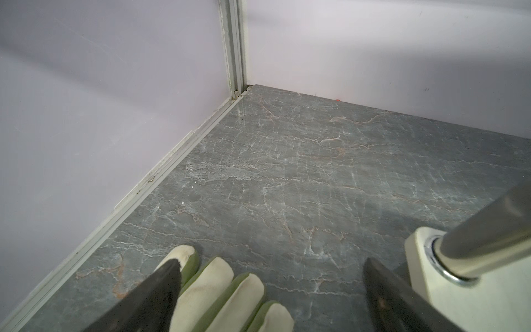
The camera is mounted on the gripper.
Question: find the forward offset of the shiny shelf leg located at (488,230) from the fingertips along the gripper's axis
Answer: 0.9 centimetres

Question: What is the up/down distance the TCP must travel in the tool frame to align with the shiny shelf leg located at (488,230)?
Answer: Up 1.6 centimetres

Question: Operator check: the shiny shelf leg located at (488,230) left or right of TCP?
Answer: Right

